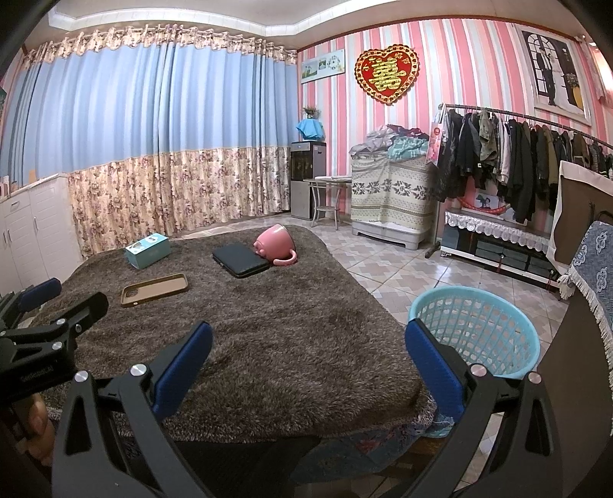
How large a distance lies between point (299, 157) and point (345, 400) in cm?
298.6

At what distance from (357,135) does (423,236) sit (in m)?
1.425

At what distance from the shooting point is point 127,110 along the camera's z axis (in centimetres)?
151.2

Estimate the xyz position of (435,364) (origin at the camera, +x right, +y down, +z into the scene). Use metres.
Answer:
(0.049, 0.043, 0.073)

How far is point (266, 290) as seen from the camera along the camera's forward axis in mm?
415

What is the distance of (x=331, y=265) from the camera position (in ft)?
1.630

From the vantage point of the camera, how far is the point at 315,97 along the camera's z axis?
8.959 ft

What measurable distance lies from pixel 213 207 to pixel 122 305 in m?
2.487

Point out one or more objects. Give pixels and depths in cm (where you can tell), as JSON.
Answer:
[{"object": "light blue plastic basket", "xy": [475, 329], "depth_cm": 37.6}, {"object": "cloth-draped chair", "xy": [590, 276]}]

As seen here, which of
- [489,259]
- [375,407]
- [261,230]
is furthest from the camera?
[489,259]

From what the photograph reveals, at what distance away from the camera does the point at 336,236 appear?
235.1cm

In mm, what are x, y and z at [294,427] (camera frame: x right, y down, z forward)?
(-13, 173, 185)

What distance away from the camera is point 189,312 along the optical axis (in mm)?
340

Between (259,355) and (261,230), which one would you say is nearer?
(259,355)

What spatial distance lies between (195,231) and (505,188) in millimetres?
3151

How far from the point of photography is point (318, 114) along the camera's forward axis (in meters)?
2.792

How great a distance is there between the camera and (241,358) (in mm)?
259

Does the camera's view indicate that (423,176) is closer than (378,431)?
No
